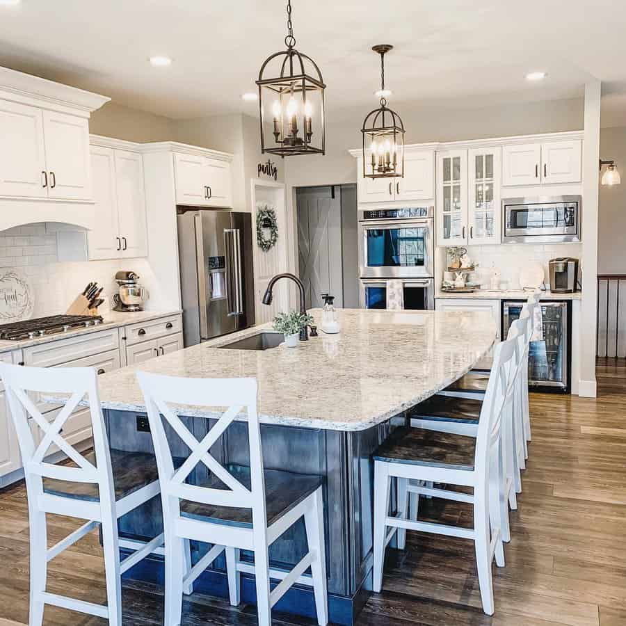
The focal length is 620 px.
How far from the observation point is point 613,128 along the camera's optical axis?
7.85 m

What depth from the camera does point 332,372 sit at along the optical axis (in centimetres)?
284

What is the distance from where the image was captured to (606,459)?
4.08 metres

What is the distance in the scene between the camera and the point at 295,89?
2.54 metres

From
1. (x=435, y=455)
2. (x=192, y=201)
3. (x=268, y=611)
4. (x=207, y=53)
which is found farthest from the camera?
(x=192, y=201)

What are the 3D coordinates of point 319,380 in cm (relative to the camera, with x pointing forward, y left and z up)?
(269, -3, -29)

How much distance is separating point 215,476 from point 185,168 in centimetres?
370

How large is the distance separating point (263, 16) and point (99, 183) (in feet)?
6.84

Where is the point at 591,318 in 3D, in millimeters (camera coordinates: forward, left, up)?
(5527, -2472, -46)

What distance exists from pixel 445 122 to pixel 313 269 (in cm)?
267

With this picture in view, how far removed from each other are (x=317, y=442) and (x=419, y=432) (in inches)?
23.3

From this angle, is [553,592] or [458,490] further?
[458,490]

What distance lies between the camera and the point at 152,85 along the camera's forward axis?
5.09 meters

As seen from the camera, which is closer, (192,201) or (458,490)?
(458,490)

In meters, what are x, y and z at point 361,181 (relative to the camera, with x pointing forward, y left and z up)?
(6.21, -0.48, 1.31)

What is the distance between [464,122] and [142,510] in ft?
16.6

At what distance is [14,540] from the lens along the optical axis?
3195 mm

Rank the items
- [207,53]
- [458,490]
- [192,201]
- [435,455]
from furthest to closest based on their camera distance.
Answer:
[192,201] > [207,53] > [458,490] > [435,455]

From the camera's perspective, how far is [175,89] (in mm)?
5230

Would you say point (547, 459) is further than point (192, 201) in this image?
No

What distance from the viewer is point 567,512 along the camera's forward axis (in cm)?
333

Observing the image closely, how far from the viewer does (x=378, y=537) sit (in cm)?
258

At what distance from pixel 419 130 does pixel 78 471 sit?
5.28 meters
